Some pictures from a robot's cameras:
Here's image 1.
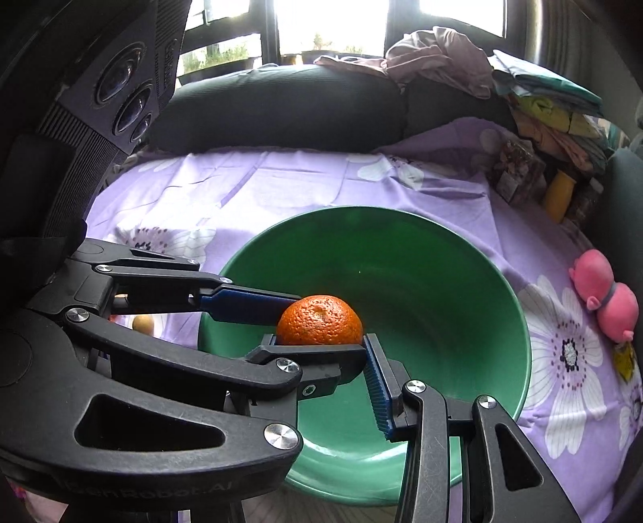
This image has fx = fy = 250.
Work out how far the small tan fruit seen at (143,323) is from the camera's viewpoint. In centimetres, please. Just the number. 19.3
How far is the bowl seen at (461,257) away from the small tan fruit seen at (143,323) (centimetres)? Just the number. 29.0
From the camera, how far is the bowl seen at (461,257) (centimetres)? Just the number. 17.3
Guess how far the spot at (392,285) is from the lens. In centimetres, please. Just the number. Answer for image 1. 22.3
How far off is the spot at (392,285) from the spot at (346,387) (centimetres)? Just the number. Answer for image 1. 10.2
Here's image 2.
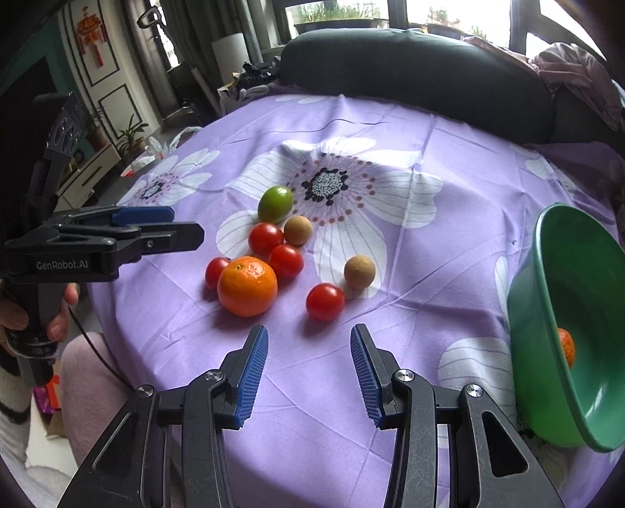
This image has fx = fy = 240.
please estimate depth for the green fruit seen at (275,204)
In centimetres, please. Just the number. 22.8
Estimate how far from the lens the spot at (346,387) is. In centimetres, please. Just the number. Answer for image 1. 17.2
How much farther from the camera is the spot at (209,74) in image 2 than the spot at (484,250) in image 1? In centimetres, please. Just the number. 68.9
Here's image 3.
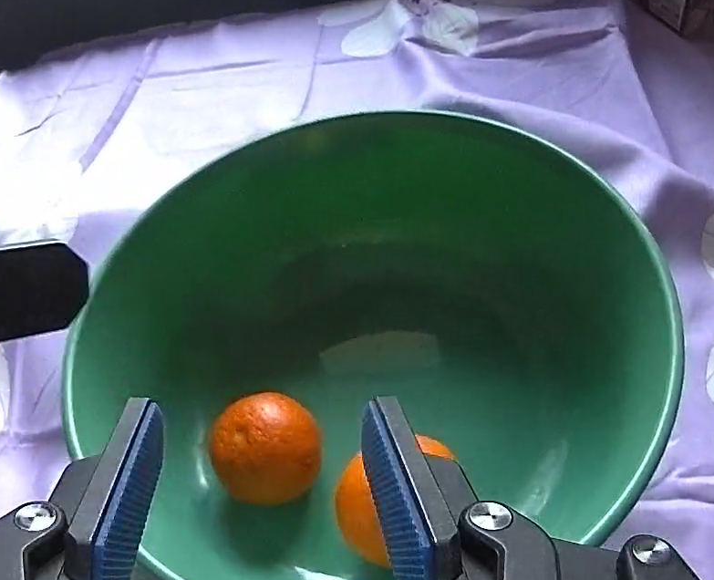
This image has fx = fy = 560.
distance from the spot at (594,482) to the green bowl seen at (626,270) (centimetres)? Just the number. 7.0
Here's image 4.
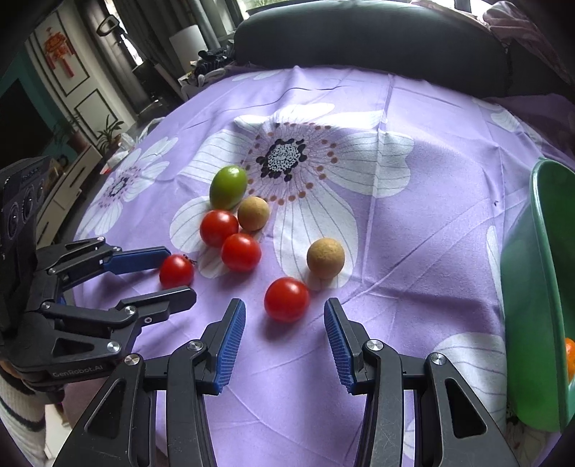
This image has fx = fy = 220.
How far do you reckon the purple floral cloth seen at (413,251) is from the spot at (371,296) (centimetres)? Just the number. 4.0
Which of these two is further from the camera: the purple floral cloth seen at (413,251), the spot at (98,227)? spot at (98,227)
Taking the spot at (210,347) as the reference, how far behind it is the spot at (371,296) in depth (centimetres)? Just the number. 5.6
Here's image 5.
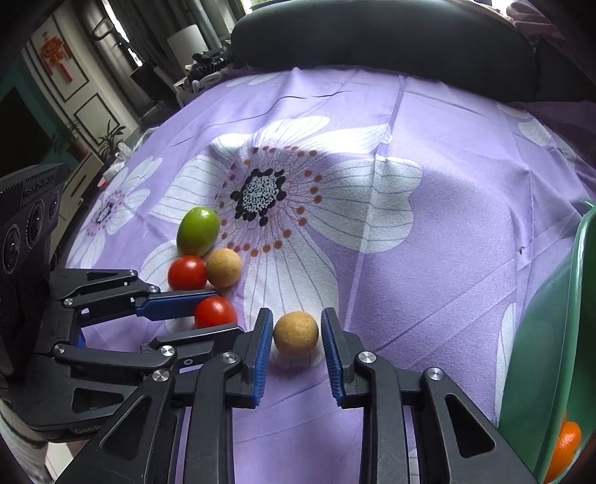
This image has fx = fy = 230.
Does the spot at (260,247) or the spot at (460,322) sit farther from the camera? spot at (260,247)
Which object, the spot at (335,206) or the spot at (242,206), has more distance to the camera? spot at (242,206)
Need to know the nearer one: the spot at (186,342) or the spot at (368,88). spot at (186,342)
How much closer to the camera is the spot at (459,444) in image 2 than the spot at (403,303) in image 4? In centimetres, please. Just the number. 6.7
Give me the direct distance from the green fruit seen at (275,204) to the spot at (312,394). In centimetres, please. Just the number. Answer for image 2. 17.2
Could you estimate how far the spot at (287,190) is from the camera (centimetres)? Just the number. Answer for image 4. 19.0
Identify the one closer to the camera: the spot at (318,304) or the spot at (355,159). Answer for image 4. spot at (318,304)
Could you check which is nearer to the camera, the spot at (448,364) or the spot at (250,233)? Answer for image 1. spot at (448,364)
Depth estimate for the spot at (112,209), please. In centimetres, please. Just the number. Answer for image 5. 27.4
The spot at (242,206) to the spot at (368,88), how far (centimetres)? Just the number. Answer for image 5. 26.8
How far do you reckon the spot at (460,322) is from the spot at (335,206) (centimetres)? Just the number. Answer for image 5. 10.4
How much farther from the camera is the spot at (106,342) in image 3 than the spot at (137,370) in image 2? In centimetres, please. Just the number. 5.5
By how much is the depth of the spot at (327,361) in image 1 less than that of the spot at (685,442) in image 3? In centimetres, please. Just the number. 12.1
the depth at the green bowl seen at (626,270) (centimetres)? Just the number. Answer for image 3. 17.9
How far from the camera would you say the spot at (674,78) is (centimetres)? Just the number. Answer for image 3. 36.7
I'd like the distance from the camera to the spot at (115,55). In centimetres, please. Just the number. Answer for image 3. 51.5
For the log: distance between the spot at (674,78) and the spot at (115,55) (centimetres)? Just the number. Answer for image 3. 53.2
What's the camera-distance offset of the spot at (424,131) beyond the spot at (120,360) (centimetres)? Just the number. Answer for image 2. 17.7
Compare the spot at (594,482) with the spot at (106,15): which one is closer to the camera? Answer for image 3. spot at (594,482)
